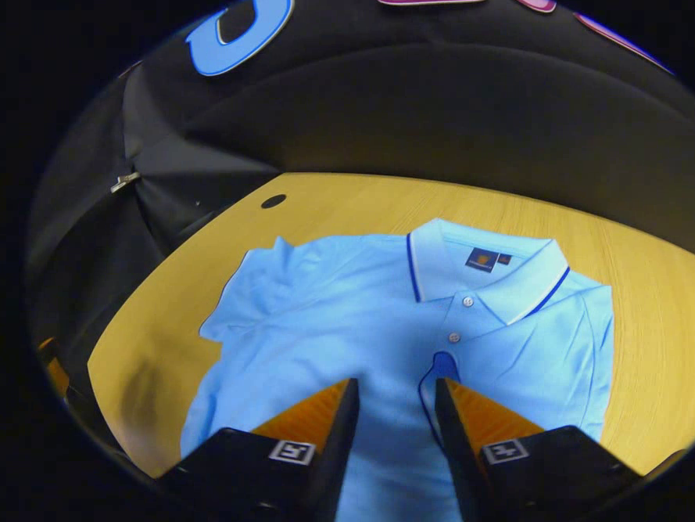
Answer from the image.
distance between the light blue polo shirt seen at (x=363, y=329) and the point at (x=287, y=427): 12.0 cm
distance between the point at (x=345, y=211) and the point at (x=413, y=402): 29.8 cm
distance between the point at (x=482, y=179) and the point at (x=205, y=260): 46.6 cm
distance between the point at (x=437, y=167) and the point at (x=392, y=400): 35.6 cm
the light blue polo shirt seen at (x=363, y=329) camera depth: 19.6 cm
depth at the point at (x=345, y=211): 36.4 cm
